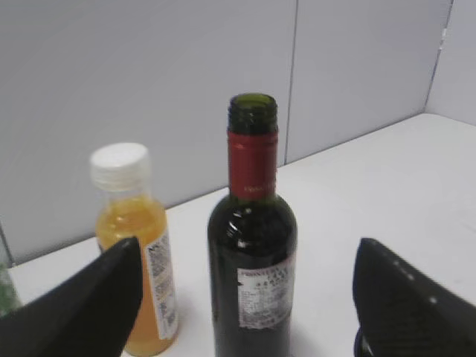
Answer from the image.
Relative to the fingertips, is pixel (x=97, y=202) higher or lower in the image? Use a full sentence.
Pixel (x=97, y=202) is higher in the image.
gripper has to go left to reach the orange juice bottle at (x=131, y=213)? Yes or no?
yes
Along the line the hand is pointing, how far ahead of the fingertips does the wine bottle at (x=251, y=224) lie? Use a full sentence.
Along the tool axis, the wine bottle at (x=251, y=224) sits beyond the tool tip by 9.1 centimeters.
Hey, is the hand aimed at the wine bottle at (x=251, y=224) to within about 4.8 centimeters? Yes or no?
yes
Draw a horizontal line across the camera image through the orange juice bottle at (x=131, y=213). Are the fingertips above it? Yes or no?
No.
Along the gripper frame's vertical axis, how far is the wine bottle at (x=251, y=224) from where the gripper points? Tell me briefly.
It's 3.5 centimeters down in the gripper's frame.
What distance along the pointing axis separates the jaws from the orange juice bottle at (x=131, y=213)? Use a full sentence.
For the fingertips to be even with the orange juice bottle at (x=131, y=213), the arm must advance 13.9 centimeters.
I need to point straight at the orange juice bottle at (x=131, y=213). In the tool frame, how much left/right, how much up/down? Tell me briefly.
It's 8.3 centimeters left and 5.4 centimeters down.
